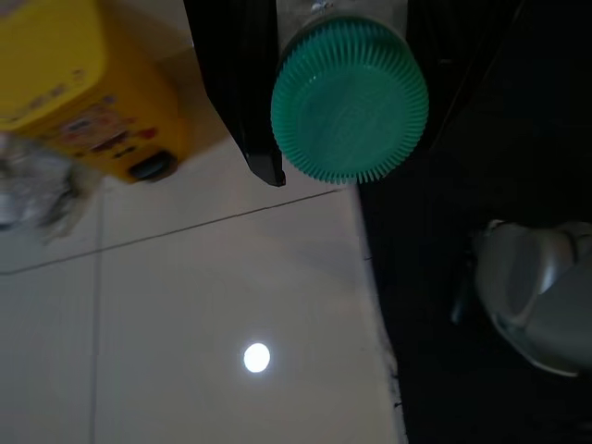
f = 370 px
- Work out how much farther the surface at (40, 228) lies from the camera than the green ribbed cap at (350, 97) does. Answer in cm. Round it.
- I'd say 67 cm.
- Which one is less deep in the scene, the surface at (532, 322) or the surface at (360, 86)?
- The surface at (360, 86), it seems.
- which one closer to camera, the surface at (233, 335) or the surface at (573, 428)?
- The surface at (573, 428), it seems.
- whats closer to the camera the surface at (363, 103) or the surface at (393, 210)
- The surface at (363, 103) is the nearer one.
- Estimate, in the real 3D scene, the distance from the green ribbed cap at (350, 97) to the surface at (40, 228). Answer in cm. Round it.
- About 85 cm apart.
